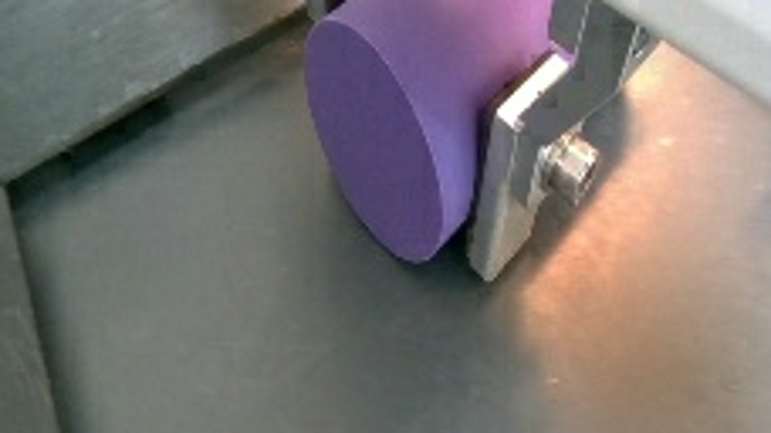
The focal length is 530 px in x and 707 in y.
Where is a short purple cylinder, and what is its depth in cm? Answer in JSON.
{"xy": [400, 79], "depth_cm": 11.3}
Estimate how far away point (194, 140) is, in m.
0.175
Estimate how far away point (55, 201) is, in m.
0.165
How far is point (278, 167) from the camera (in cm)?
16.6
